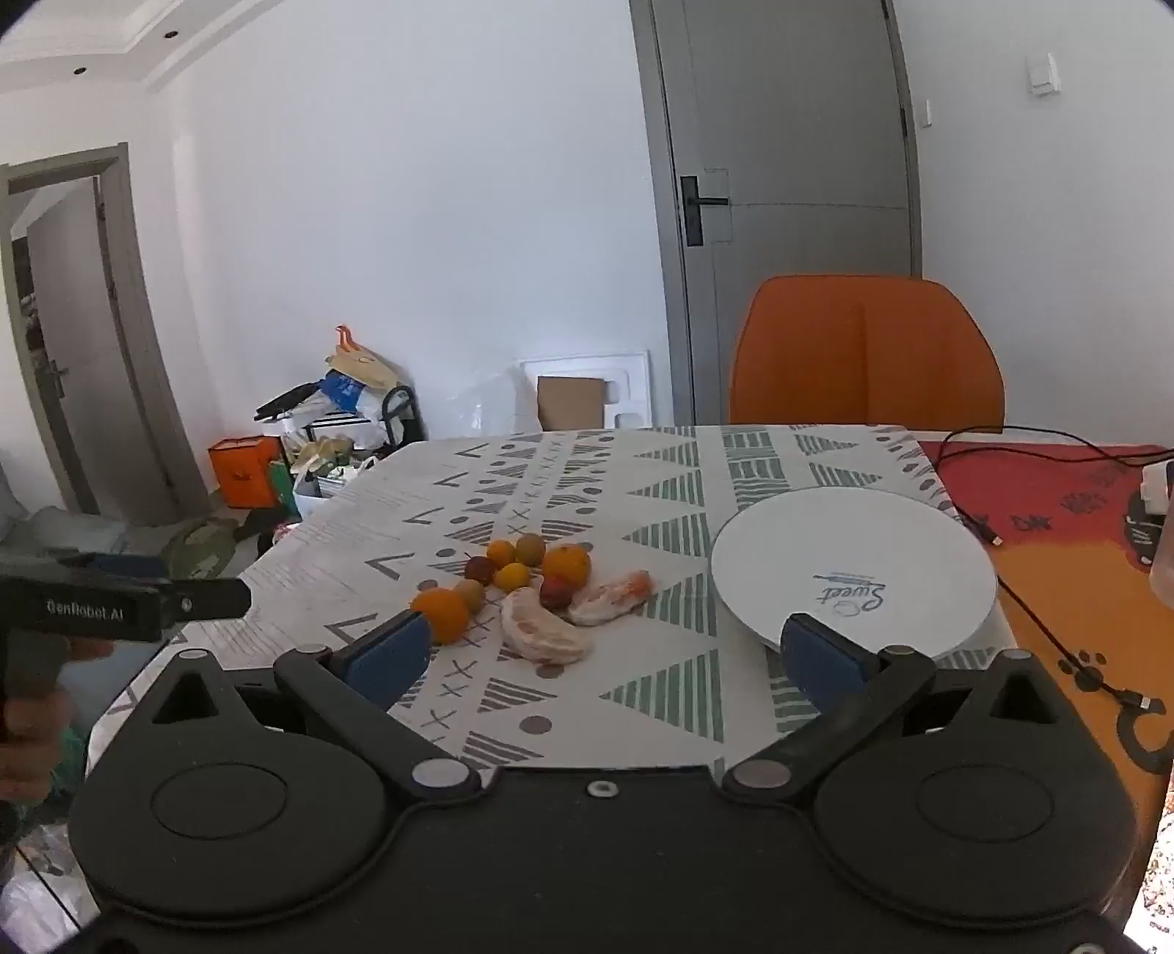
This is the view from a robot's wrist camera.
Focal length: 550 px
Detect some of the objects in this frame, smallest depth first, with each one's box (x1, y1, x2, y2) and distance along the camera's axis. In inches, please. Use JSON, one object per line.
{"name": "peeled pomelo segment", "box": [501, 587, 594, 665], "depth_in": 14.9}
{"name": "white round plate", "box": [711, 488, 996, 658], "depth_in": 14.9}
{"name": "orange fruit", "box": [410, 588, 470, 645], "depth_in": 15.1}
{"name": "peeled pomelo segment", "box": [567, 570, 654, 626], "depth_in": 15.6}
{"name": "small brown fruit", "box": [539, 576, 576, 612], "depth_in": 16.2}
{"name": "small yellow fruit", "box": [453, 579, 485, 615], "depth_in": 16.5}
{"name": "orange fruit", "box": [542, 545, 591, 590], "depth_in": 16.6}
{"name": "orange fruit", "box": [494, 562, 531, 593], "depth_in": 17.2}
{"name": "small brown fruit", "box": [464, 556, 498, 586], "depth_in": 17.7}
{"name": "orange fruit", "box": [486, 539, 515, 569], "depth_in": 18.2}
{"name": "small yellow fruit", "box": [516, 534, 546, 567], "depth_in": 18.3}
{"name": "orange chair", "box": [729, 276, 1005, 431], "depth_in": 31.4}
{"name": "gray door", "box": [652, 0, 914, 423], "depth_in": 54.9}
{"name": "blue plastic bag", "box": [318, 370, 368, 413], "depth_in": 75.0}
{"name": "brown cardboard box", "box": [537, 376, 606, 431], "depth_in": 76.3}
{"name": "orange box", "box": [208, 436, 281, 509], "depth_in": 87.7}

